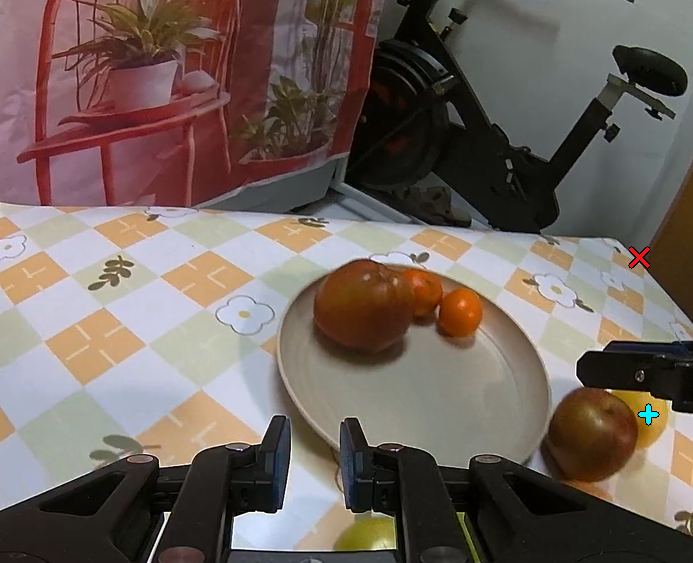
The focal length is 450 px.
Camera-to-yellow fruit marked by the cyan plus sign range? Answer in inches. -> approximately 10.4 in
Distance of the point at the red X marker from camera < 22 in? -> nope
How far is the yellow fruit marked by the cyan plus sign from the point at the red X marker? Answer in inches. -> approximately 51.1 in
